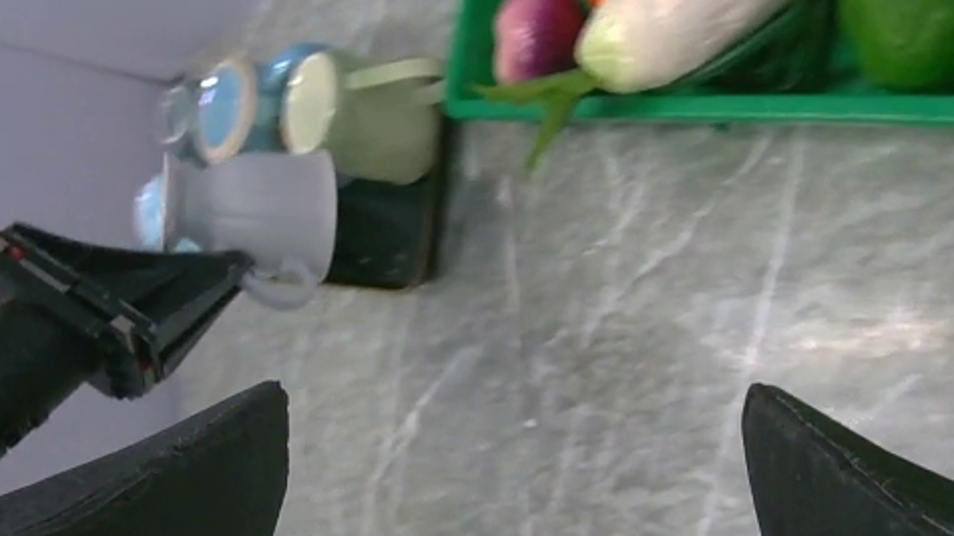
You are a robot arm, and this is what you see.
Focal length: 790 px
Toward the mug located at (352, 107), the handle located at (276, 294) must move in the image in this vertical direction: up.
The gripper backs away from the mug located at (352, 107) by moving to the right.
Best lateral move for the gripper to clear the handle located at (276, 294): right.
